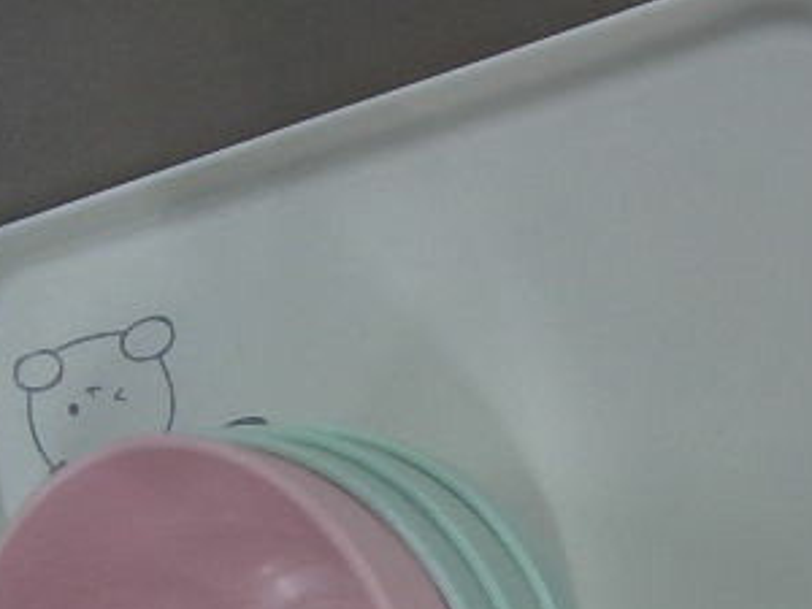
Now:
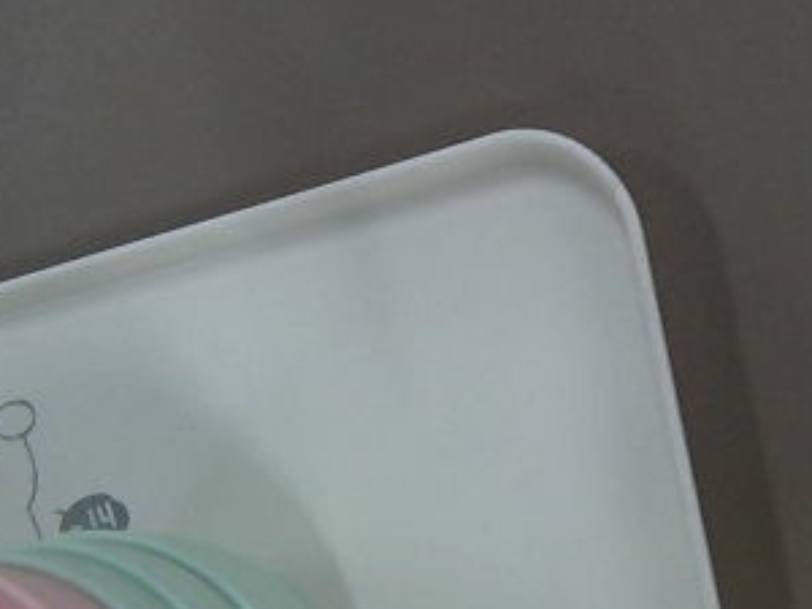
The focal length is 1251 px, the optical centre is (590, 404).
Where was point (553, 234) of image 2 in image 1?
[806, 88]
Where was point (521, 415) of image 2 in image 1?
[765, 299]
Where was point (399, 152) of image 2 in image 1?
[617, 9]
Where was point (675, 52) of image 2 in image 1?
out of view
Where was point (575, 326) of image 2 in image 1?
out of view
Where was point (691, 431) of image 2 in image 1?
out of view
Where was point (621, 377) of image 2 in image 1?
out of view
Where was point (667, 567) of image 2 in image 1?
out of view
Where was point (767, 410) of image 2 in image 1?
out of view
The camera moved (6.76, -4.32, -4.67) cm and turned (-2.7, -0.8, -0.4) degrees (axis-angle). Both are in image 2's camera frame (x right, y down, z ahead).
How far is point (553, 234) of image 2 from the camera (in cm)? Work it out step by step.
Match in image 1: (806, 88)
Lens distortion: small
With the camera's turn undone = (806, 88) rotated by (2.7, 0.8, 0.4) degrees = (829, 25)
Parallax in x = 829 - 553 = 276 px
Pixels from centre = 829 - 590 = 239 px
Depth = (focal length * move right - pixels from centre * move ahead) / parallax = (1251 * 6.76 - 239 * (-4.67)) / 276 = (8456.76 - (-1116.13)) / 276 = 9572.89 / 276 = 34.7 cm
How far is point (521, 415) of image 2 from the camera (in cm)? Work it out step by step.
Match in image 1: (765, 299)
Lens distortion: small
With the camera's turn undone = (765, 299) rotated by (2.7, 0.8, 0.4) degrees = (785, 240)
Parallax in x = 785 - 521 = 264 px
Pixels from centre = 785 - 590 = 195 px
Depth = (focal length * move right - pixels from centre * move ahead) / parallax = (1251 * 6.76 - 195 * (-4.67)) / 264 = (8456.76 - (-910.65)) / 264 = 9367.41 / 264 = 35.5 cm
